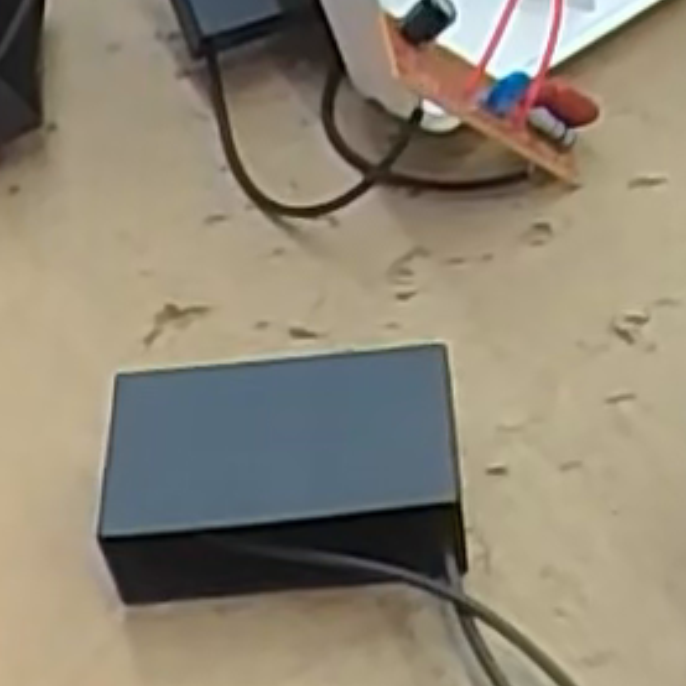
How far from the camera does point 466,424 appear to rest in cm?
23.7

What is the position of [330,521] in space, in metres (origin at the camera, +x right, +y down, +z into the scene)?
(-0.002, 0.024, 0.212)

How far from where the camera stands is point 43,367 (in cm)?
25.8

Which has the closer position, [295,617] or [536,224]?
[295,617]

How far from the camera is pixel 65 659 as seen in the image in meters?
0.222

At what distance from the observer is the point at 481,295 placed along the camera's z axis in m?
0.258

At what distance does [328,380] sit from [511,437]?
3.0 centimetres

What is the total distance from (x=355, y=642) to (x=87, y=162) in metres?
0.113

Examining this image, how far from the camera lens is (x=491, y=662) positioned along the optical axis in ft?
0.686

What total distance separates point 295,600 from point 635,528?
1.93 inches

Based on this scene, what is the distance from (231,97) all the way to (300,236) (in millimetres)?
40

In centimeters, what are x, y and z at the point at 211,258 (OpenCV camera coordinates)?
(-2.2, -1.4, 26.9)

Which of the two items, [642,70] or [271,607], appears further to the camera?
[642,70]

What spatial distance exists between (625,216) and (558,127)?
0.019 m

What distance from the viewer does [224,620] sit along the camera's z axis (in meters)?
0.225

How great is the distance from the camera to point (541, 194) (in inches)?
10.48

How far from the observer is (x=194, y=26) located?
0.948 feet

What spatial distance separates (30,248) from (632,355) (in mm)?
105

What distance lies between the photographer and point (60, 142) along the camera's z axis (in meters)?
0.293

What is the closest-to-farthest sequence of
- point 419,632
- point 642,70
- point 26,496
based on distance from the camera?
point 419,632
point 26,496
point 642,70

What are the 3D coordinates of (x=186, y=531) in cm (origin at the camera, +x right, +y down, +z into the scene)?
(-2.1, 2.5, 21.3)

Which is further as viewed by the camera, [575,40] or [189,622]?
[575,40]

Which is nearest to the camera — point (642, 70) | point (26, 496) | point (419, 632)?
point (419, 632)
